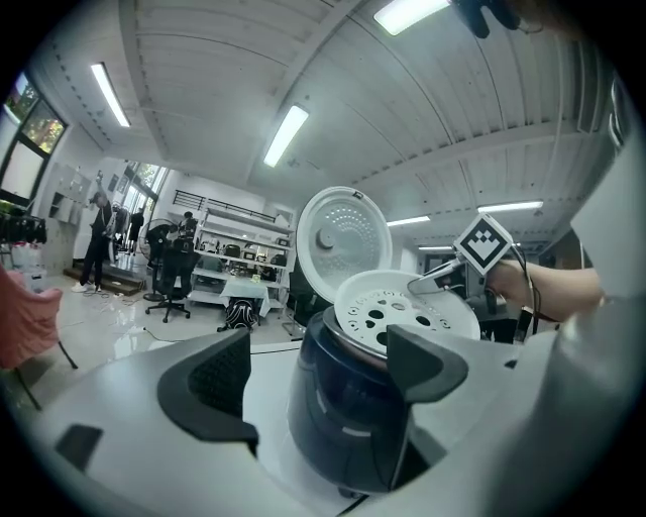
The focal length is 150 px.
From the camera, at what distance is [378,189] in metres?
2.918

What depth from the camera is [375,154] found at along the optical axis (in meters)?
2.010

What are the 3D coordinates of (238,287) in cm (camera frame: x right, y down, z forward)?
(-125.6, 48.7, 213.2)

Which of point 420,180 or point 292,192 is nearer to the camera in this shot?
point 420,180

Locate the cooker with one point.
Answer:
(348, 403)

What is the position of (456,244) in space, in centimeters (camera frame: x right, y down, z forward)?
(19.7, -1.5, 17.8)

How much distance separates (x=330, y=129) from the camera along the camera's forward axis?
1.683 m

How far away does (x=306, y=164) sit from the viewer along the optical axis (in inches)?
97.03

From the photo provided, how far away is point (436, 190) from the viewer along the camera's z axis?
2.410 meters

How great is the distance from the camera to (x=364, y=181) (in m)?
2.741

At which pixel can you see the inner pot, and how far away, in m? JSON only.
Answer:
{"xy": [341, 342], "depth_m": 0.139}

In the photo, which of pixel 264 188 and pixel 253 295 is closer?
pixel 253 295

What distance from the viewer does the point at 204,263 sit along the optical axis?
308.6cm

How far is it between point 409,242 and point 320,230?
5.664 m

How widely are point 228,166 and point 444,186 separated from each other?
4172 millimetres

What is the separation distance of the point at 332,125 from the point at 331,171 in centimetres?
101.9

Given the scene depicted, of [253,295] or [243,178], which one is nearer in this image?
[253,295]

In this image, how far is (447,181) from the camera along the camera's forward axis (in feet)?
6.753

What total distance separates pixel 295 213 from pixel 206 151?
96.30 inches
